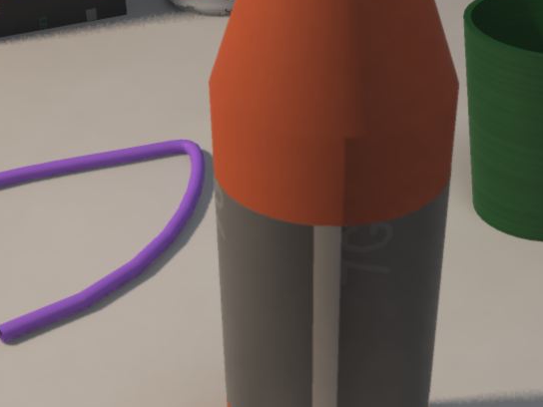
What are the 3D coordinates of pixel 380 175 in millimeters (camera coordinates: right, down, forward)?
(24, -6, 211)

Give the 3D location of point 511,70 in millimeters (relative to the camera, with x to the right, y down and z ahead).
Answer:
(93, -52, 370)

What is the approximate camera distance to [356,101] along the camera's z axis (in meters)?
0.20

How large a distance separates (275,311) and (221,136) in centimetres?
4.6

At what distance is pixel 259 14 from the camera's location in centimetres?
20.6

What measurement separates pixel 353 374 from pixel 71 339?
6.14 inches

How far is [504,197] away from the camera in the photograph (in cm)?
40.7

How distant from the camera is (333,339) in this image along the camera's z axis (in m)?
0.23

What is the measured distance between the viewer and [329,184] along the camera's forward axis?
0.21 metres

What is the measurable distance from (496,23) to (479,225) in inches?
3.54

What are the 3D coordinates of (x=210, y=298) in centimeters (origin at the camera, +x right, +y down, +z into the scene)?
(-2.5, 3.8, 38.2)

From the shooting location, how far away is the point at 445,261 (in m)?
0.40

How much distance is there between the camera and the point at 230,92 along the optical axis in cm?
21.5

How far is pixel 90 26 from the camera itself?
0.64 metres

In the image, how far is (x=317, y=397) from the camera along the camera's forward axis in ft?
0.80
